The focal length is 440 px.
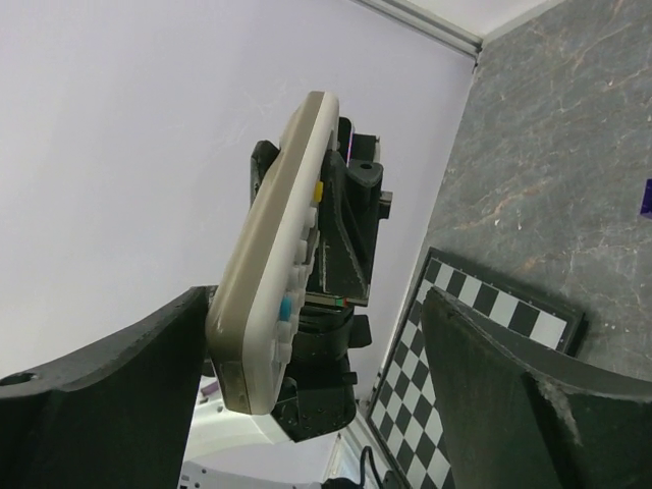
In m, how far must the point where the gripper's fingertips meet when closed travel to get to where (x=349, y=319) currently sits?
0.16

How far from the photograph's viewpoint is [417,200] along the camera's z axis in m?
0.85

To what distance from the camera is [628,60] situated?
18.78 inches

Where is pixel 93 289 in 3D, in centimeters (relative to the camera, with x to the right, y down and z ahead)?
(-38.6, 7.5, 72.1)

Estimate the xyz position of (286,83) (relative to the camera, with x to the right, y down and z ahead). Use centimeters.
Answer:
(-6.9, -28.3, 77.0)

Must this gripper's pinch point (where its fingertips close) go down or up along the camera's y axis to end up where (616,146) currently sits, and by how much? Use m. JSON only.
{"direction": "up", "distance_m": 0.119}

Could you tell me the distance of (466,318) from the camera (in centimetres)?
11.1

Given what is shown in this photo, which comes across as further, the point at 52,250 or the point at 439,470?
the point at 52,250

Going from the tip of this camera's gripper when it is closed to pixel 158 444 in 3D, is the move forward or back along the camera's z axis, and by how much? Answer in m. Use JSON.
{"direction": "back", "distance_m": 0.049}

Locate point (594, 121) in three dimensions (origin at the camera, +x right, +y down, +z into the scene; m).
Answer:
(0.302, -0.138, 0.496)

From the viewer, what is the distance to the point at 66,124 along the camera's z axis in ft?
2.25

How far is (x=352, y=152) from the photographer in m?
0.32

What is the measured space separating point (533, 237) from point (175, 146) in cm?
56.2

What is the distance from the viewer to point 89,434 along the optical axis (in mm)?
71

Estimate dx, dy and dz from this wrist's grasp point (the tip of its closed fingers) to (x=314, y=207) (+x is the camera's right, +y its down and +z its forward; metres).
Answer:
(0.000, -0.030, 0.002)

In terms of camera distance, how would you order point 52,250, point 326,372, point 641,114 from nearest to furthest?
point 326,372 < point 641,114 < point 52,250

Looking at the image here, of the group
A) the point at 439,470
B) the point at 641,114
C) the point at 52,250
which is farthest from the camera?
the point at 52,250

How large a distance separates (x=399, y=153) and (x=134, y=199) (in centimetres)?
48.2

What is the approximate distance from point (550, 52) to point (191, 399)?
0.66 meters

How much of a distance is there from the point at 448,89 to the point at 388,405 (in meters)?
0.59

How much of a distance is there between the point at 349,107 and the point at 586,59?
385 millimetres

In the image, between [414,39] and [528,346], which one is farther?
[414,39]

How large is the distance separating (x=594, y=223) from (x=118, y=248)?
0.68 meters

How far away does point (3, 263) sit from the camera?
0.68 meters

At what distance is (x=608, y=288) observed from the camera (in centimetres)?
42.1

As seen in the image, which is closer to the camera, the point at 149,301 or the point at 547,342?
the point at 547,342

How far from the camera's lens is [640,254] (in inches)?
15.78
